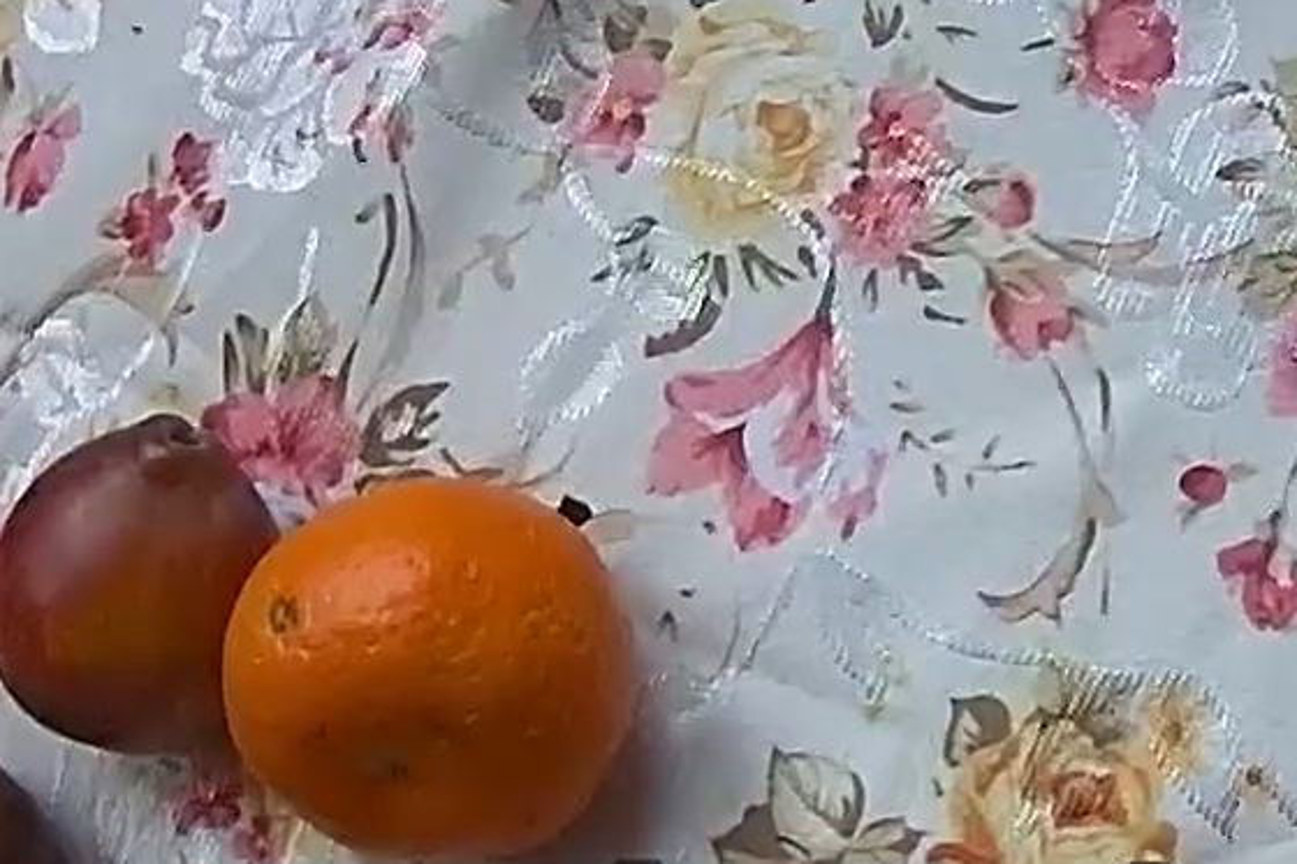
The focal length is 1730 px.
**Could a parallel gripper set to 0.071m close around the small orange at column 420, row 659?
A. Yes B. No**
A

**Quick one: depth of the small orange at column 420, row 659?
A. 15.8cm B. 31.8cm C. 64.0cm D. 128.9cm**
A

